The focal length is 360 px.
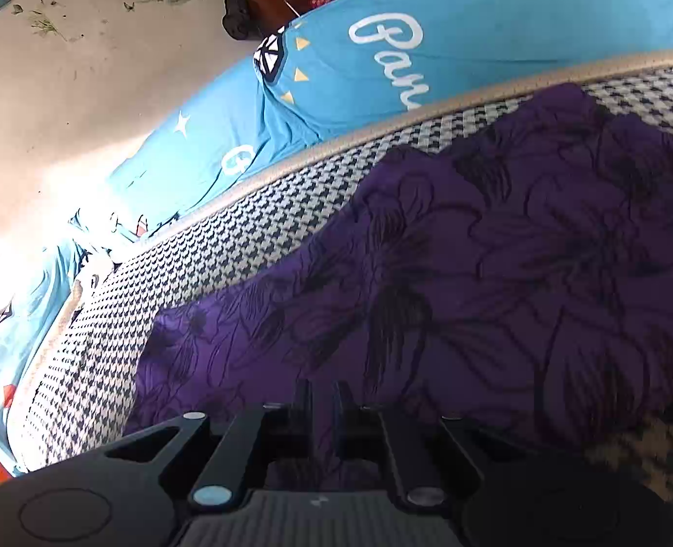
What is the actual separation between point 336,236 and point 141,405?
0.24 metres

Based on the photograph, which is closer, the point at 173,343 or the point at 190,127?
the point at 173,343

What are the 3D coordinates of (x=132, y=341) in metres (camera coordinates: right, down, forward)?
(-0.284, 0.091, 0.443)

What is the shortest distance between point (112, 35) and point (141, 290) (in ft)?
4.64

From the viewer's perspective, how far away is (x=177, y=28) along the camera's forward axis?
1379 mm

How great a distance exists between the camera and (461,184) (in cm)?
20.8

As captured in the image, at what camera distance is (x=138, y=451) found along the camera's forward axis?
0.210ft

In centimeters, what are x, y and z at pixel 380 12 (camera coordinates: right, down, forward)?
(5.5, -31.2, 34.7)

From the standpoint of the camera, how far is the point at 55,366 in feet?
1.85

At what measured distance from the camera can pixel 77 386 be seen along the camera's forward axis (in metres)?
0.46

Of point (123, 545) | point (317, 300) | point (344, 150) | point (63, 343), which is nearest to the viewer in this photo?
point (123, 545)

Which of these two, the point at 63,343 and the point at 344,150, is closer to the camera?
the point at 344,150

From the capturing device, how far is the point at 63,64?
3.178ft

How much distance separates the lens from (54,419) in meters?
0.42

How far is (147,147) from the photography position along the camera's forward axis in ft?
1.94

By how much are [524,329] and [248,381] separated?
195 millimetres

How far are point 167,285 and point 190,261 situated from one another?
53 millimetres

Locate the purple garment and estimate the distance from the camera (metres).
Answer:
(510, 268), 0.168 metres
